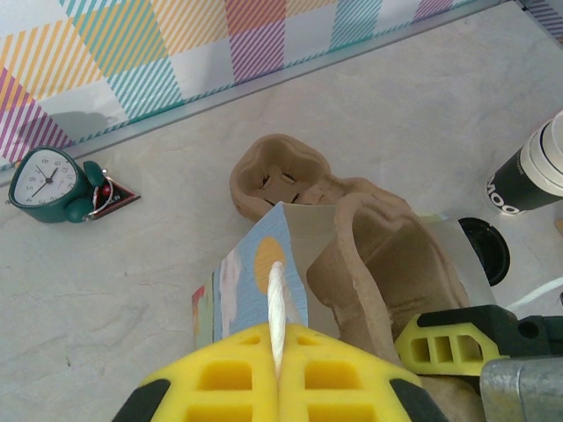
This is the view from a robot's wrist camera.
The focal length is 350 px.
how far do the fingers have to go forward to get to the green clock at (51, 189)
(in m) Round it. Around 0.32 m forward.
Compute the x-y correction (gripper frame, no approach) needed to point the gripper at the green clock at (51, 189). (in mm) The gripper should go 275 mm left and 86 mm down.
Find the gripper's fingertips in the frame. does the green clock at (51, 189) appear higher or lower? In the frame, the green clock at (51, 189) appears higher than the gripper's fingertips.
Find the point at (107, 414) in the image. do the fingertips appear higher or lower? In the image, the fingertips appear higher than the point at (107, 414).
